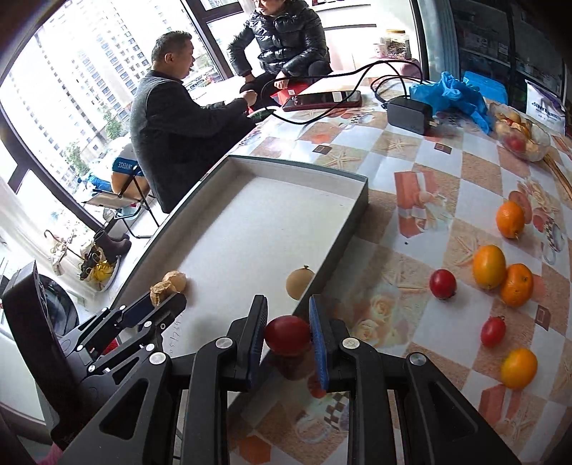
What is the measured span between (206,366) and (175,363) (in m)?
0.02

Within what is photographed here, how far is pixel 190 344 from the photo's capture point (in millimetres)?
190

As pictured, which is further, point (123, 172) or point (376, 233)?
point (123, 172)

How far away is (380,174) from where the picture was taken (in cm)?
23.5

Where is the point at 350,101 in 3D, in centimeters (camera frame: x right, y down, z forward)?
(11.8, -26.9, 34.2)

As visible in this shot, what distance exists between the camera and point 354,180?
20.6cm

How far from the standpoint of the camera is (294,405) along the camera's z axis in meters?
0.14

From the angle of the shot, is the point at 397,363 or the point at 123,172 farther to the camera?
the point at 123,172

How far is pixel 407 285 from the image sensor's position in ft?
0.54

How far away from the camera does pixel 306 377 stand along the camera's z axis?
0.493ft

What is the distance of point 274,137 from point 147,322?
1.107 feet

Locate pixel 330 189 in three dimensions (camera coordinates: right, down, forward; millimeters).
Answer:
(47, -62, 240)

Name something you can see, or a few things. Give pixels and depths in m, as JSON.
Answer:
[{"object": "phone", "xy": [322, 99], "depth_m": 0.376}, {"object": "black charger", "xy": [409, 114], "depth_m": 0.242}, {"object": "small red fruit", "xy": [287, 333], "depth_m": 0.100}, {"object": "blue plastic bag", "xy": [449, 95], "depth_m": 0.225}, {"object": "patterned table", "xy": [393, 229], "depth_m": 0.194}]

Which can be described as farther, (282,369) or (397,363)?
(282,369)

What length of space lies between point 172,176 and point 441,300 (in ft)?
3.10

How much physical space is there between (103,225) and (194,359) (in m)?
1.97

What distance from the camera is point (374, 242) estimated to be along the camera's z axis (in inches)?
7.63

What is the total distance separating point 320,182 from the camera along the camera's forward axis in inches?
9.46
